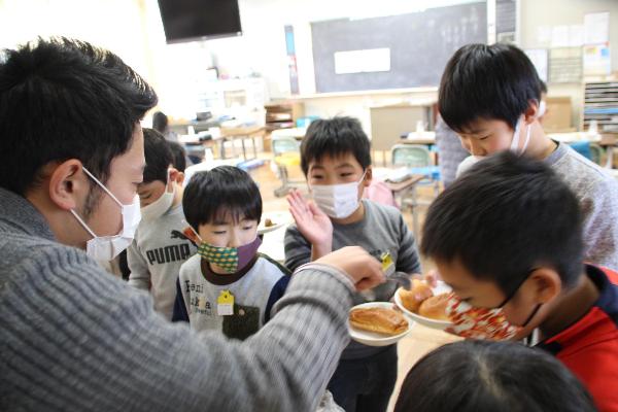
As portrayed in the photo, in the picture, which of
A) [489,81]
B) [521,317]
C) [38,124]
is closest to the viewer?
[38,124]

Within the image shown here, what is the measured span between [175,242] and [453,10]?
22.6ft

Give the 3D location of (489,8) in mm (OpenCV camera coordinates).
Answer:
(2785, -3039, 6980)

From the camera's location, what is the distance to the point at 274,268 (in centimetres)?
160

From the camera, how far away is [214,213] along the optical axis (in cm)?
161

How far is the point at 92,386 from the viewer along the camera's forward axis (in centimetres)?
59

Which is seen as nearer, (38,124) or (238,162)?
(38,124)

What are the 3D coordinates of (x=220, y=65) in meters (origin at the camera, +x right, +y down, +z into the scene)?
(-1.84, -2.94, 9.48)

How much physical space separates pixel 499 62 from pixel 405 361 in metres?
1.99

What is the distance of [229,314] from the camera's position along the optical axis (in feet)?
5.00

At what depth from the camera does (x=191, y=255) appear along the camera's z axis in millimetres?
1892

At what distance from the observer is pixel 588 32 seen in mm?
6594

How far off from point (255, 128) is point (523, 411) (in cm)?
695

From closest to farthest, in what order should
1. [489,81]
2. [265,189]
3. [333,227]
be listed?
[489,81], [333,227], [265,189]

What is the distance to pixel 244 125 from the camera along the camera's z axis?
7.30 metres

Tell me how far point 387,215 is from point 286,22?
776 cm

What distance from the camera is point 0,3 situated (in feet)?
19.6

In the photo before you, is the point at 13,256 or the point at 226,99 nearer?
the point at 13,256

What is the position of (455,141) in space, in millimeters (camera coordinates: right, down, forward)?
(1150, -504, 3549)

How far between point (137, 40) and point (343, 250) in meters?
8.54

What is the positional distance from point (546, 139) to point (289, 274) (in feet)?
3.23

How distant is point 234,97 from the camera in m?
9.15

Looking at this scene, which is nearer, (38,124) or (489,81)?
(38,124)
